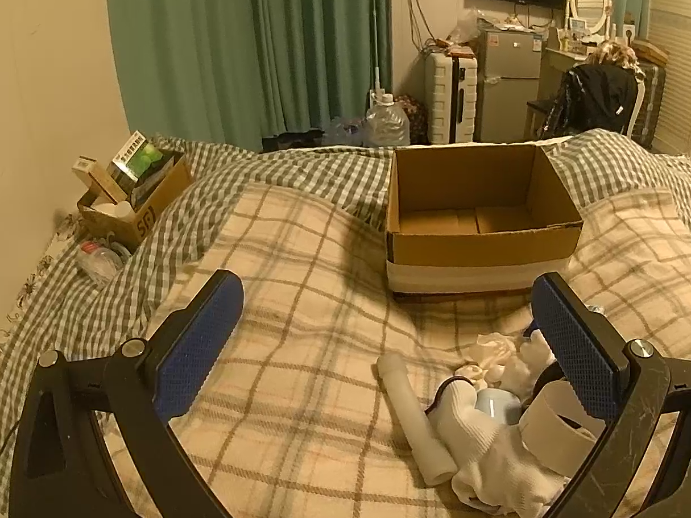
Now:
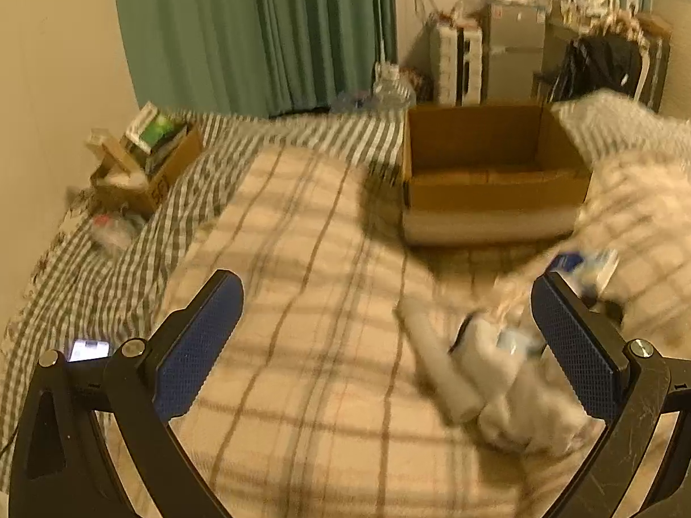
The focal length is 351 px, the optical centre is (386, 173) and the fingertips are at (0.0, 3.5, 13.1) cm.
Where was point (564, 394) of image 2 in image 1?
[537, 465]
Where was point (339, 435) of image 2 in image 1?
[312, 495]
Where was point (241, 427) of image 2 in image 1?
[218, 481]
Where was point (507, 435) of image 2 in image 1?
[479, 499]
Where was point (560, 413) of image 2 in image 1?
[531, 485]
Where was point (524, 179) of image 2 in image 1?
[512, 230]
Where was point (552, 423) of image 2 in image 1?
[522, 494]
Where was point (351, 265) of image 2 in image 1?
[332, 318]
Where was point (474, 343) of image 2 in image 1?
[450, 407]
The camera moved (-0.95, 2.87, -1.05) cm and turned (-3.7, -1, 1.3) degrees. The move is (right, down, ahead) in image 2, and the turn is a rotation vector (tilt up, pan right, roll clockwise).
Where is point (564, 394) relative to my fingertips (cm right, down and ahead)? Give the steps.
Same point in image 1: (537, 465)
Lens distortion: too large to triangulate
Estimated depth ≈ 15.6 cm
Right of the camera ≈ 10.5 cm
Down from the camera ≈ 13.0 cm
From the fingertips = (right, down, depth) − fingertips = (10.5, 13.0, 15.6) − (0.0, 3.5, 13.1) = (10.5, 9.5, 2.5) cm
Would the fingertips close on that exact spot? no
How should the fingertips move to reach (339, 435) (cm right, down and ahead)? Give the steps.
Same point in image 1: (312, 495)
Lens distortion: too large to triangulate
Estimated depth ≈ 16.0 cm
Right of the camera ≈ -2.7 cm
Down from the camera ≈ 15.1 cm
From the fingertips = (right, down, depth) − fingertips = (-2.7, 15.1, 16.0) − (0.0, 3.5, 13.1) = (-2.7, 11.6, 2.9) cm
Would the fingertips close on that exact spot? no
